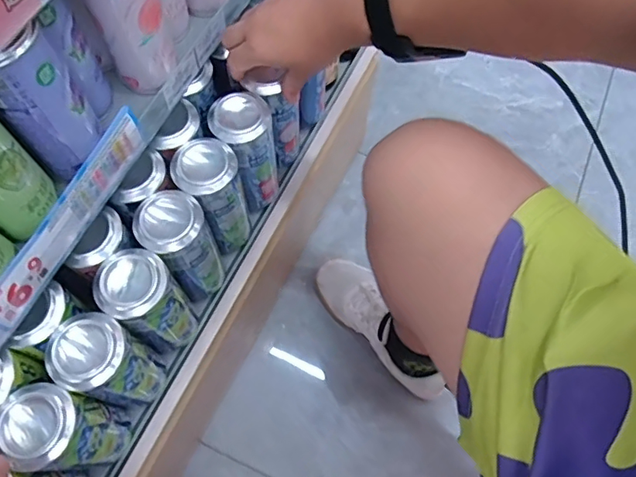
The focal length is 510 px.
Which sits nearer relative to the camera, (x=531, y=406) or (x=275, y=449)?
(x=531, y=406)

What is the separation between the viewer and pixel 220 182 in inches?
20.55

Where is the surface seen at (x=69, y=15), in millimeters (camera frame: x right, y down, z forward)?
(-192, -172, 391)

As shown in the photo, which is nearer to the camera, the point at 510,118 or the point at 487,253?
the point at 487,253

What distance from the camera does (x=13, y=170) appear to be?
1.167 feet

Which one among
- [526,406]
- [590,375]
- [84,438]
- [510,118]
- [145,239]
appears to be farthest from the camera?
[510,118]

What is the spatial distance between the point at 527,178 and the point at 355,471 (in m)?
0.613

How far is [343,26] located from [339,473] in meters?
0.685

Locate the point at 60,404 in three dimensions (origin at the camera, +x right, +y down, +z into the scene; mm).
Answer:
(-209, 135, 413)

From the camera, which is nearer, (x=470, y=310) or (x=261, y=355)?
(x=470, y=310)

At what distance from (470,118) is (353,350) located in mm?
615

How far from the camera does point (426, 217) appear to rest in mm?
404

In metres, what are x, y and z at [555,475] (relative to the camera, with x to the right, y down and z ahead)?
(0.171, 0.170, 0.364)

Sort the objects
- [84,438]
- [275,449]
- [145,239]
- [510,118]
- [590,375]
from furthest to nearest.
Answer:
[510,118] > [275,449] > [145,239] > [84,438] > [590,375]

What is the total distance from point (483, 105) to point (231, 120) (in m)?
0.809

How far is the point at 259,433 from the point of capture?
834mm

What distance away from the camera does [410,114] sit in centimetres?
114.8

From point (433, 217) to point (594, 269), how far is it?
0.120m

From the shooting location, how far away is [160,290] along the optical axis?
464 mm

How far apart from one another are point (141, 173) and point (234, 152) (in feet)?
0.315

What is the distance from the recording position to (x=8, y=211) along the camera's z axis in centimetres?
37.8

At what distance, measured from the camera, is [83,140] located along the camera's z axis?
0.415m

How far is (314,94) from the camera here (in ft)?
2.199
